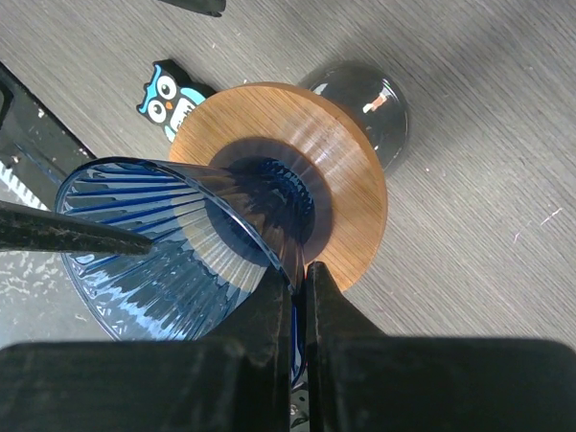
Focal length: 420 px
Which of the two, the point at (253, 152) or the point at (93, 11), is further from the camera? Answer: the point at (93, 11)
How far do you reckon the point at (253, 152) is from the point at (460, 56)? Answer: 6.3 inches
Which is at less depth: the point at (43, 326) or the point at (296, 232)? Answer: the point at (296, 232)
What is the depth value of the point at (460, 56)? Answer: 9.7 inches
